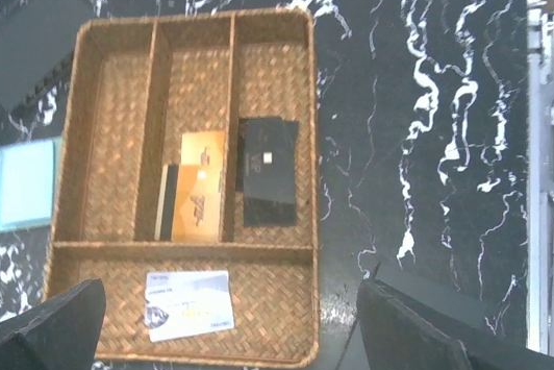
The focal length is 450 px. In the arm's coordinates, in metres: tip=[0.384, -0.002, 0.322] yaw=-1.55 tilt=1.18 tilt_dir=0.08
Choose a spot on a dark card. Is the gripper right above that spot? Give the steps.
Dark card: pixel (270, 132)
Going straight down, the gripper lands at: (278, 343)
Error right in the image ≈ 0.000 m
Error up in the image ≈ 0.215 m
Image right, in the arm's axes = (cos(yaw), sin(yaw)) = (cos(-1.55), sin(-1.55)) = (0.021, -1.000)
Image up, in the arm's axes = (-sin(yaw), cos(yaw)) = (1.000, 0.021)
Move = error right · image right + error up · image up = 0.000 · (0.021, -1.000) + 0.215 · (1.000, 0.021) = (0.215, 0.005) m
Goal = tip + move = (0.384, -0.002) + (0.215, 0.005) = (0.599, 0.003) m
Length of the move = √(0.215² + 0.005²) = 0.215 m
Lined up (within 0.02 m)? 0.215 ≥ 0.02, so no
